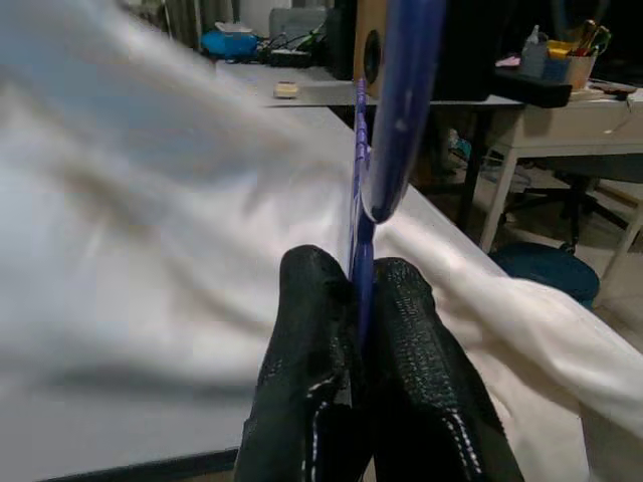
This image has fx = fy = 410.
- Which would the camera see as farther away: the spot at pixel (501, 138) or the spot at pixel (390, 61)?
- the spot at pixel (501, 138)
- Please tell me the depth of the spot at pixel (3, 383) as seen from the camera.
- 0.203 m
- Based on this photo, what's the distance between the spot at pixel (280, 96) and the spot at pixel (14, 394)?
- 0.817 m
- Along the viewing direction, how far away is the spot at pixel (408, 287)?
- 0.076 m
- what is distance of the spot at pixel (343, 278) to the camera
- 0.080 m
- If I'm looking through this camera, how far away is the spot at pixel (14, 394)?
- 0.203 m
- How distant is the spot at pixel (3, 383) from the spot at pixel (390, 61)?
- 0.246 m
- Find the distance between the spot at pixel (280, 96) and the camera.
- 0.913 m
